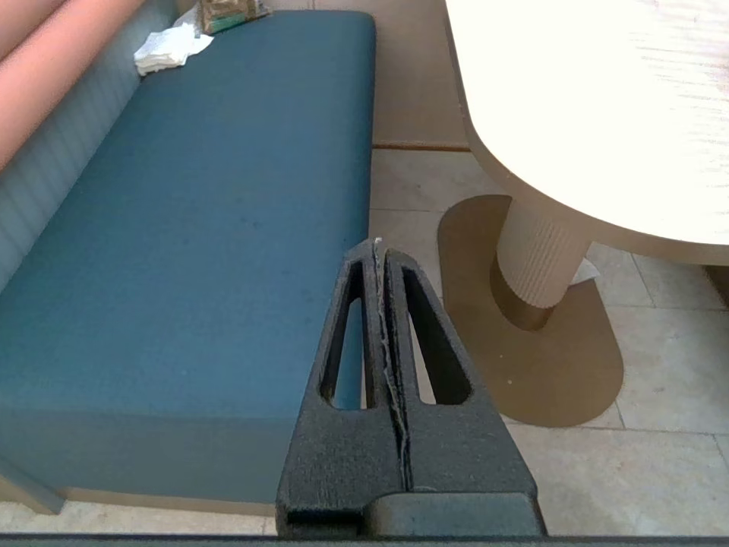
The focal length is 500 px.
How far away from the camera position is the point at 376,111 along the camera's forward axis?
1667 millimetres

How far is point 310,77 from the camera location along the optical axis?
1.084 m

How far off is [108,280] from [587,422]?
1020mm

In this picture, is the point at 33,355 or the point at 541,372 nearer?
the point at 33,355

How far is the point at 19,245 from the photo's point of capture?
707mm

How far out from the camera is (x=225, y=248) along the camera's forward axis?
73.1 centimetres

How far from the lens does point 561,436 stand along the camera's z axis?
1109 mm

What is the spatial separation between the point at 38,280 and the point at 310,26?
92.9 cm

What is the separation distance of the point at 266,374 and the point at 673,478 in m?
0.943

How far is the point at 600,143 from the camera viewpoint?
1.377ft

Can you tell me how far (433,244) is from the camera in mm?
1453

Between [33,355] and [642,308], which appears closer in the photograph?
[33,355]

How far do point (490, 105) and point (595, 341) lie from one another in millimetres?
970

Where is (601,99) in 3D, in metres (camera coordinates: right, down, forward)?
(0.216, -0.159, 0.468)

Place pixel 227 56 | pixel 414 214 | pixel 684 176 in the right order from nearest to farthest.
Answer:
pixel 684 176 → pixel 227 56 → pixel 414 214

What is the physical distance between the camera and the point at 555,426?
1106mm

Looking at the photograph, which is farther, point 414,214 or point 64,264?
point 414,214

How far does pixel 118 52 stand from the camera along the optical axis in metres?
1.006

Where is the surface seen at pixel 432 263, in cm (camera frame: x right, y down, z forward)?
(18.8, -2.9, 139.7)

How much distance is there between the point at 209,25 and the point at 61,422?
106.1 centimetres

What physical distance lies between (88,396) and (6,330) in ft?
0.580

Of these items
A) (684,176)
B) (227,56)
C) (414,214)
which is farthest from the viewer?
(414,214)

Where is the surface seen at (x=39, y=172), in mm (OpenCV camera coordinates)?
(-518, -162, 753)
